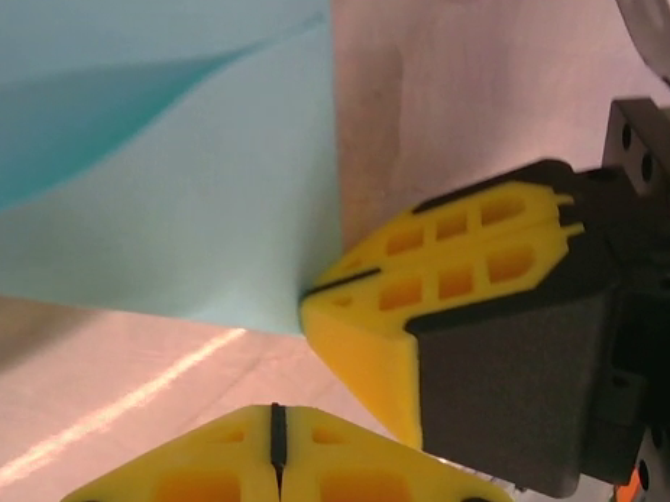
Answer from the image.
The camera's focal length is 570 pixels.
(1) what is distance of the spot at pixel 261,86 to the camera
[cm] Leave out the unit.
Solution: 10.8
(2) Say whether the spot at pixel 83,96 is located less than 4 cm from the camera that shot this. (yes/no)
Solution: no
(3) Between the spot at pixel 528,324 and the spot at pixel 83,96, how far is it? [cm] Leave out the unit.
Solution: 8.5
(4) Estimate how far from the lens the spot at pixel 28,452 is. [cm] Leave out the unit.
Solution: 10.1
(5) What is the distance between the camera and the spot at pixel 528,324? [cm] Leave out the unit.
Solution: 10.6
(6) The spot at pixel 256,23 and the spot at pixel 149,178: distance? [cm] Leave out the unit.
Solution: 3.5
